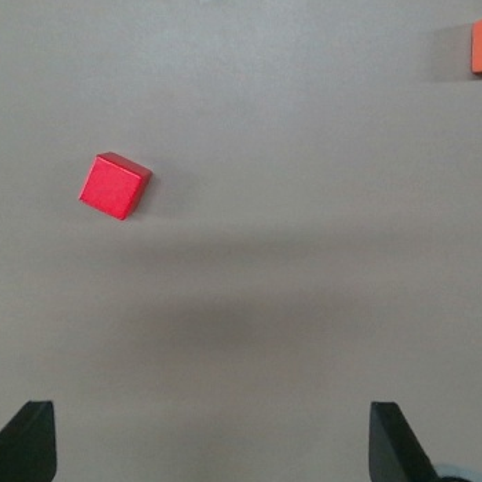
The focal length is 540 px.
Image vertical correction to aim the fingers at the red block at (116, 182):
up
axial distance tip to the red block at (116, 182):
14.0 in
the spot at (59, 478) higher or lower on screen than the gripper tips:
lower
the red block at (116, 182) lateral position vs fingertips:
left: 4.6 in
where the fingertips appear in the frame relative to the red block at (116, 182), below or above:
below
